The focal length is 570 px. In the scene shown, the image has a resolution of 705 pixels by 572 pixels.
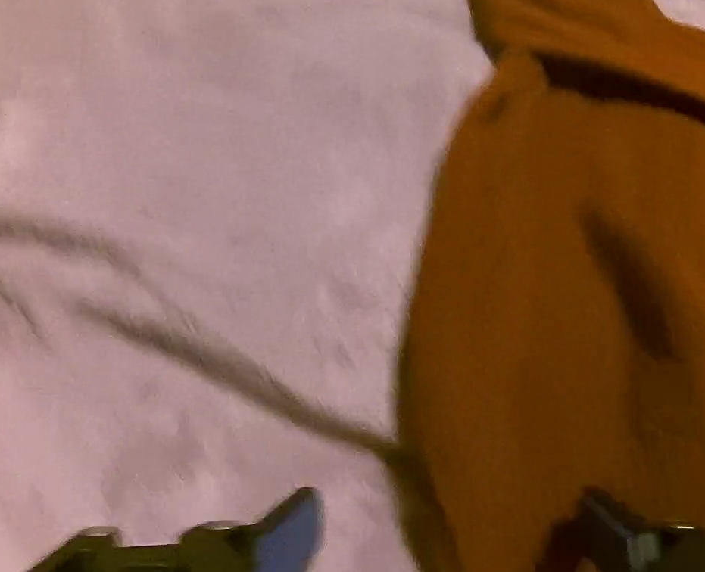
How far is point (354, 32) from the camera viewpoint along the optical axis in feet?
1.057

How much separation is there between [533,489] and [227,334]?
102 millimetres

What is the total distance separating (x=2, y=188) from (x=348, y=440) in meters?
0.186

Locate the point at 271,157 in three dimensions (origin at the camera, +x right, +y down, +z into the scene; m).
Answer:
(-0.035, -0.054, 0.235)

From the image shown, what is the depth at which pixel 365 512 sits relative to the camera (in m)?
0.154

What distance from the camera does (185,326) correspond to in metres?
0.172

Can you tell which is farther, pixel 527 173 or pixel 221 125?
pixel 221 125

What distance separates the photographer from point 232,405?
0.550 feet

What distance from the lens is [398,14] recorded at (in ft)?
1.130

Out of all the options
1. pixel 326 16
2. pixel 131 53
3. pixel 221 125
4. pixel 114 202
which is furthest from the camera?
pixel 326 16

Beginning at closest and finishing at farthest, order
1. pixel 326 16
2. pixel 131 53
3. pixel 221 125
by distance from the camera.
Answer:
pixel 221 125 → pixel 131 53 → pixel 326 16

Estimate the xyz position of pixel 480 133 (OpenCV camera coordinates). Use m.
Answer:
(0.052, -0.065, 0.229)

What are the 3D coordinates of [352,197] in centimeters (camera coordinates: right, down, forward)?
(0.0, -3.5, 22.1)

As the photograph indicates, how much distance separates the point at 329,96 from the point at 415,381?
0.164 metres

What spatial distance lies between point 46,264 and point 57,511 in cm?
8.8

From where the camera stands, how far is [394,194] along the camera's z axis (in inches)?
8.84

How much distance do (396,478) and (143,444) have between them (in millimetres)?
77

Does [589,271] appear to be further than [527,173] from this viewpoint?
No

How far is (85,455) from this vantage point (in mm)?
153

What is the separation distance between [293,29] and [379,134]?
12.1cm

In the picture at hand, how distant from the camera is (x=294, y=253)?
19.9 centimetres

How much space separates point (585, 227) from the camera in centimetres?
20.1
